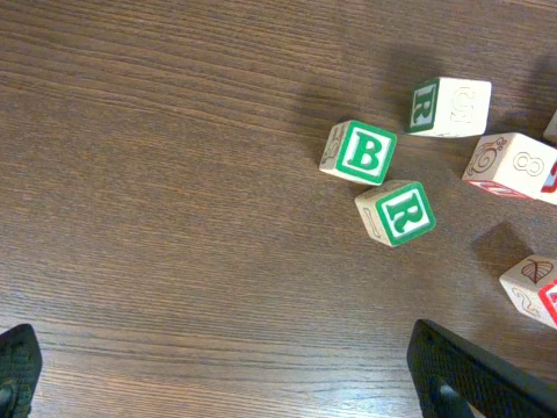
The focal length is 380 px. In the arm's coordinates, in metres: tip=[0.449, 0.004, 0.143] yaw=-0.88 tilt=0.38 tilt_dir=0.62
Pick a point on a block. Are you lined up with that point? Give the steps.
Block: at (547, 285)
Where the gripper would land: (219, 245)
Error right in the picture ≈ 0.198 m
Error up in the picture ≈ -0.017 m
Picture right, in the arm's axes = (cos(yaw), sin(yaw)) = (cos(-0.88), sin(-0.88)) = (0.637, -0.771)
Picture up, in the arm's axes = (-sin(yaw), cos(yaw)) = (0.771, 0.637)
Move = error right × picture right + error up × picture up = 0.198 × (0.637, -0.771) + (-0.017) × (0.771, 0.637) = (0.113, -0.163) m
Target = tip + move = (0.449, 0.004) + (0.113, -0.163) = (0.562, -0.159) m
Length of the move = √(0.113² + (-0.163)²) = 0.198 m
Lined up (within 0.02 m)? 0.198 ≥ 0.02, so no
